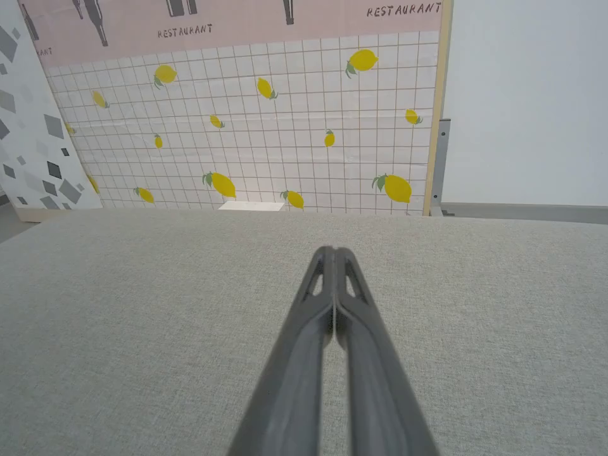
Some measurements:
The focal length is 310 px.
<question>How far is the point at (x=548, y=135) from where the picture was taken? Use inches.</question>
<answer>36 inches.</answer>
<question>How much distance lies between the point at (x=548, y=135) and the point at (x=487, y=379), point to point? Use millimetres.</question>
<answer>1014 millimetres.</answer>
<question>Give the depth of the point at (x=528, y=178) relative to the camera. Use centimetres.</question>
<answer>98 centimetres.</answer>
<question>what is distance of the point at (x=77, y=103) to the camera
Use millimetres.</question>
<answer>1109 millimetres.</answer>
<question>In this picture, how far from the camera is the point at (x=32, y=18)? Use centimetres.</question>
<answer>99 centimetres.</answer>
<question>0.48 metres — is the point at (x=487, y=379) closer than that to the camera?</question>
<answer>Yes.</answer>
